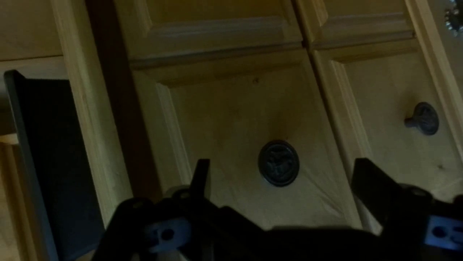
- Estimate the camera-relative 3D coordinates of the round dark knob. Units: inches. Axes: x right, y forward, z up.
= (1.2, 6.8, -0.8)
